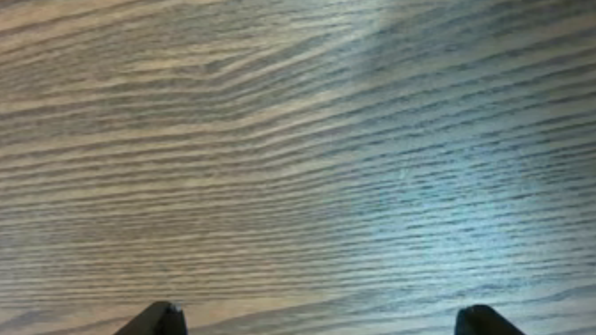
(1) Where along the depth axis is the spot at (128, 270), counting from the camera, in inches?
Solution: 9.2 inches
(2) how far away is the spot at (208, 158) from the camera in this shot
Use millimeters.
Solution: 194 millimeters
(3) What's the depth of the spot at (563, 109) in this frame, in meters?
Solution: 0.150 meters
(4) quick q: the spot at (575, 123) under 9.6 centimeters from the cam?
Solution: no
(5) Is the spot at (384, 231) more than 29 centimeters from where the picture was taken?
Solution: no
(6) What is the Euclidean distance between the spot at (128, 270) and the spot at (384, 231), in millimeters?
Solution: 107 millimeters
